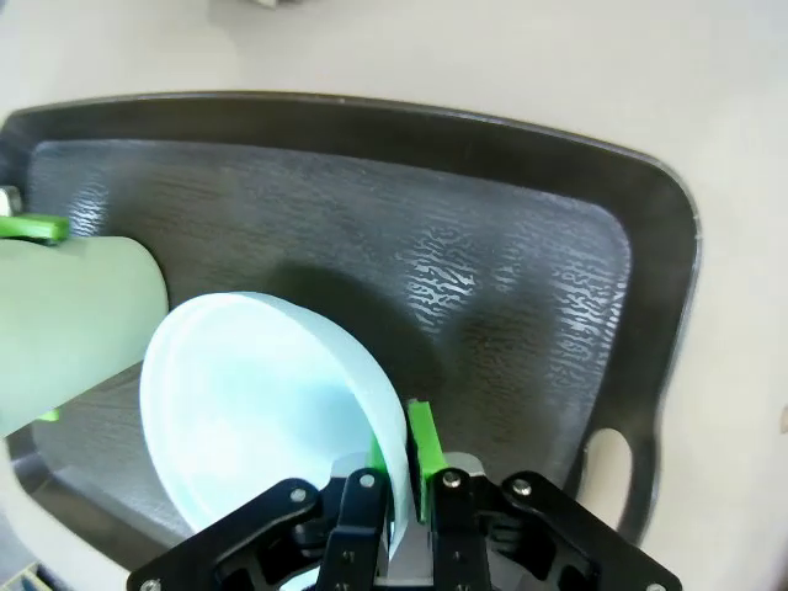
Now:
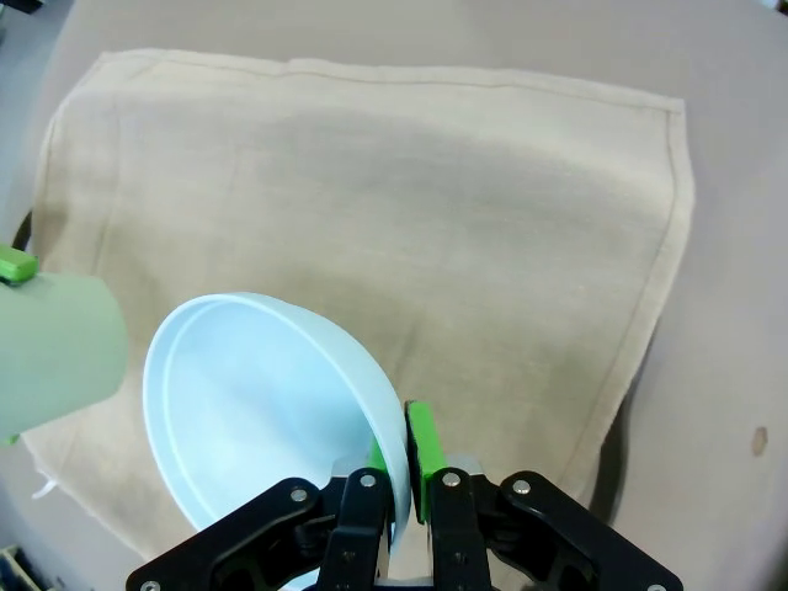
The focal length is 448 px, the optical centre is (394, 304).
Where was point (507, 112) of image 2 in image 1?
[497, 79]
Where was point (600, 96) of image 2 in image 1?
[602, 53]
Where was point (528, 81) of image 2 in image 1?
[518, 40]
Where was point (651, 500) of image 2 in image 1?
[682, 490]
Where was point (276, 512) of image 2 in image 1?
on the gripper
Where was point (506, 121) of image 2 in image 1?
[497, 89]
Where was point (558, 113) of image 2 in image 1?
[556, 76]
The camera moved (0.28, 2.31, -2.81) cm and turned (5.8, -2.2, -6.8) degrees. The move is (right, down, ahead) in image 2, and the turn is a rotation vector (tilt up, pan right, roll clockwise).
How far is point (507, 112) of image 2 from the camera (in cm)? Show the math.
Match in image 1: (497, 79)
Lens distortion: too large to triangulate
Depth by eye ≈ 19.2 cm
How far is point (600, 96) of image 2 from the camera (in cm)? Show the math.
Match in image 1: (602, 53)
Lens distortion: too large to triangulate
Depth by eye ≈ 18.0 cm
